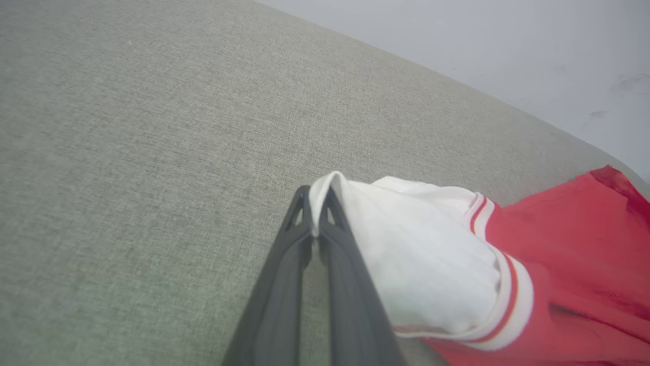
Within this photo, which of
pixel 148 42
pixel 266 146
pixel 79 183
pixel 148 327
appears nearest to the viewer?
pixel 148 327

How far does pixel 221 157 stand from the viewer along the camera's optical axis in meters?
0.157

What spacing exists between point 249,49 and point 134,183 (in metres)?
0.177

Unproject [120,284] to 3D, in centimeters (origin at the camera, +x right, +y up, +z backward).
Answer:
(-9.2, -4.9, -10.8)

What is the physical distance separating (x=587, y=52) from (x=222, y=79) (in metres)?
0.809

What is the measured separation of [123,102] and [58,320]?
0.129m

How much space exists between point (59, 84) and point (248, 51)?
0.148 metres

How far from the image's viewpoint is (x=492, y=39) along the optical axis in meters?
0.552

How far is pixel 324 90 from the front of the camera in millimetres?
239

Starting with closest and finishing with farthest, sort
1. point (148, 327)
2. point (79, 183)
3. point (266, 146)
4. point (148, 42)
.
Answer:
point (148, 327) → point (79, 183) → point (266, 146) → point (148, 42)

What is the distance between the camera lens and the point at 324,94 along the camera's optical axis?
23.4 centimetres

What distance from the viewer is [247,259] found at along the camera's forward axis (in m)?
0.130

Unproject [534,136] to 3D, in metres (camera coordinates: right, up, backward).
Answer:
(0.298, 0.056, -0.341)

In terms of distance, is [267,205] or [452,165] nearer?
[267,205]

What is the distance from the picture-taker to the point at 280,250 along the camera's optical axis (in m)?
0.072

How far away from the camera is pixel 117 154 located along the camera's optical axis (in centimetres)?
13.8

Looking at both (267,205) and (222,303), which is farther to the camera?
(267,205)

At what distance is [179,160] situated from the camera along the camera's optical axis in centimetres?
14.8

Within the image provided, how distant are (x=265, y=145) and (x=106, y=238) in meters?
0.101

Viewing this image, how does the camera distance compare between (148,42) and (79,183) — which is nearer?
(79,183)

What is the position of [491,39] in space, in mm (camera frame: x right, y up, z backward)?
(383, 314, -553)

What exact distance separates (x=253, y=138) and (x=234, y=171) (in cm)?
3.1

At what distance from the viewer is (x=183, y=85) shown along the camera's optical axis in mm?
185
